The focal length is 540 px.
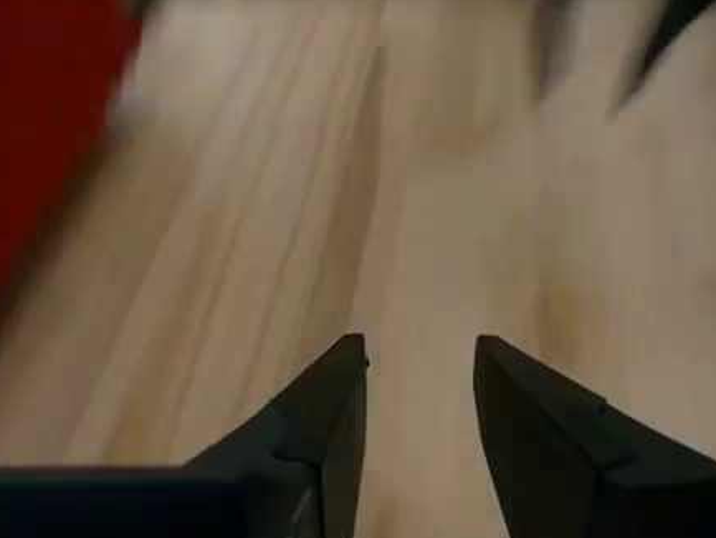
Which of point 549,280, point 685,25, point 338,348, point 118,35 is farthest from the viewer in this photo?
point 118,35

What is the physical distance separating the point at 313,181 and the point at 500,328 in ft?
0.578

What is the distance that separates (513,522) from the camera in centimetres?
8.6

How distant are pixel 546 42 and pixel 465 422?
1.163 feet

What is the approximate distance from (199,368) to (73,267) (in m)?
0.131

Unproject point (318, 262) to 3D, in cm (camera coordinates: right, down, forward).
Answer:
(-2.6, -0.4, 35.3)

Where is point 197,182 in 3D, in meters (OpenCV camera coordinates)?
(-0.121, -0.065, 0.410)

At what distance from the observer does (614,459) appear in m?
0.059

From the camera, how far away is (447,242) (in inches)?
13.77

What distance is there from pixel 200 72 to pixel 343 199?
0.218 meters

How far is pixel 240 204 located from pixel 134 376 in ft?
0.458

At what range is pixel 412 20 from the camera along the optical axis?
1.660 ft

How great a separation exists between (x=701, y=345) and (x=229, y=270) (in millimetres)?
288

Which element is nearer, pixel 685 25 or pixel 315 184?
pixel 685 25

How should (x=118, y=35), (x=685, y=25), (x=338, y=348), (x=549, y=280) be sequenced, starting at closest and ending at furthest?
(x=338, y=348) < (x=685, y=25) < (x=549, y=280) < (x=118, y=35)

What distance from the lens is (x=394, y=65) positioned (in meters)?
0.467

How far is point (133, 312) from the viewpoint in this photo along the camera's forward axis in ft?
1.138

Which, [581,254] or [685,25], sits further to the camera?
[581,254]

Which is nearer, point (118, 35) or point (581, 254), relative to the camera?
point (581, 254)

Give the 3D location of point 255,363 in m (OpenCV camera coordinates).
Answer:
(-0.059, 0.055, 0.314)

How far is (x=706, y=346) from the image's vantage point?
0.286 m

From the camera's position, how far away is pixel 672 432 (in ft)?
0.859

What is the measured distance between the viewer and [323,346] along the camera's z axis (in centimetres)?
31.6
